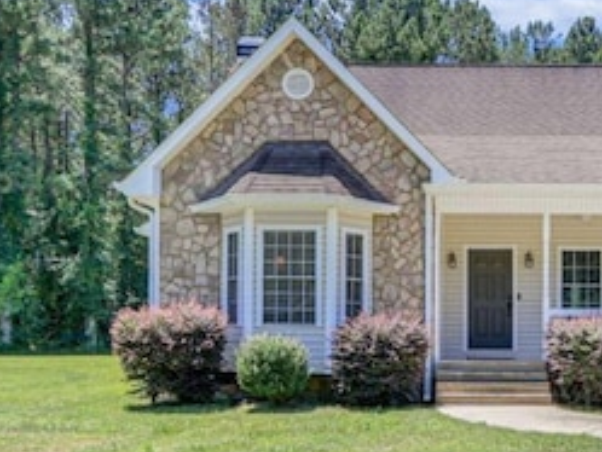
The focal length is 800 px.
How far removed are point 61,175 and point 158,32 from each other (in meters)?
5.76

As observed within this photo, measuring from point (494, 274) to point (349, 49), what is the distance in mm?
19045

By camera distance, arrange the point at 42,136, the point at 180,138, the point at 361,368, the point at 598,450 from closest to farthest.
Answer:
the point at 598,450 → the point at 361,368 → the point at 180,138 → the point at 42,136

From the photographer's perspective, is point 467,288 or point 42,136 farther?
point 42,136

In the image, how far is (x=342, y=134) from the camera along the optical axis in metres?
13.2

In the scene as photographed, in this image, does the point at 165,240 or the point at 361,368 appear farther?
the point at 165,240

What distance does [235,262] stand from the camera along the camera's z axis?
42.4ft

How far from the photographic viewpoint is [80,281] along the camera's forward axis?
27069 millimetres

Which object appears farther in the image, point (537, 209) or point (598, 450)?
point (537, 209)

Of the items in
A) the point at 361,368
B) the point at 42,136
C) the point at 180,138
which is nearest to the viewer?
the point at 361,368

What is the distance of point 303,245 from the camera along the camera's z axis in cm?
1246

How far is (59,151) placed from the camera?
32129 mm

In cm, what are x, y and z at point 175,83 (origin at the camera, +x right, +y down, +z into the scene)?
(-483, -577, 3475)

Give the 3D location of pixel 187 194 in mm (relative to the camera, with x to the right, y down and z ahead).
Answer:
(-1719, -488, 13549)

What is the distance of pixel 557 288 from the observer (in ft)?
45.7

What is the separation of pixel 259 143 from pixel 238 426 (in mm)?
5124

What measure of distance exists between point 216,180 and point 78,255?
15274 mm

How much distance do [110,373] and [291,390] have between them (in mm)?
7298

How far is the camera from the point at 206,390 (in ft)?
40.6

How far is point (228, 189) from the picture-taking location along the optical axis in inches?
507

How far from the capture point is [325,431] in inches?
369

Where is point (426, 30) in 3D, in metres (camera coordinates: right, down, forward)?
(4.89, -7.58, 30.83)

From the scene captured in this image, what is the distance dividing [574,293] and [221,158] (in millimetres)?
6611
